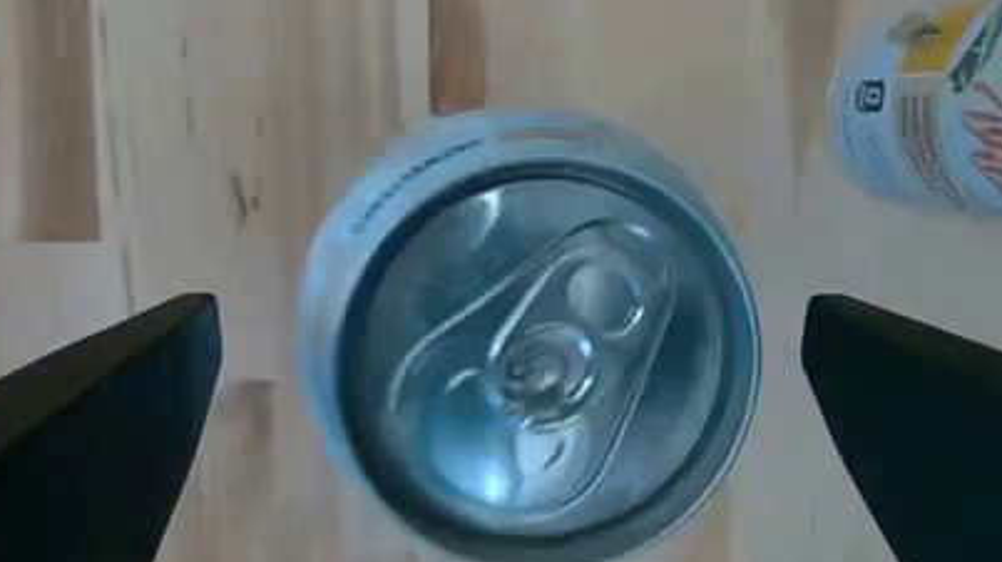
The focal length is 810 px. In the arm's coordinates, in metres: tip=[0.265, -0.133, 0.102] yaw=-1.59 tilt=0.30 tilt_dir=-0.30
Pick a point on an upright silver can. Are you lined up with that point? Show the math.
Upright silver can: pixel (528, 361)
Going straight down, the gripper lands at: (524, 333)
Gap right in the image ≈ -0.001 m
Gap up in the image ≈ -0.002 m
Image right, in the arm's axes = (cos(yaw), sin(yaw)) = (cos(-1.59), sin(-1.59)) = (-0.019, -1.000)
Image up, in the arm's axes = (-sin(yaw), cos(yaw)) = (1.000, -0.019)
Move = gap right · image right + gap up · image up = -0.001 · (-0.019, -1.000) + (-0.002) · (1.000, -0.019) = (-0.002, 0.001) m
Target = tip + move = (0.265, -0.133) + (-0.002, 0.001) = (0.263, -0.132) m
Distance to move = √((-0.002)² + 0.001²) = 0.002 m
Lined up (within 0.02 m)? 0.002 < 0.02, so yes
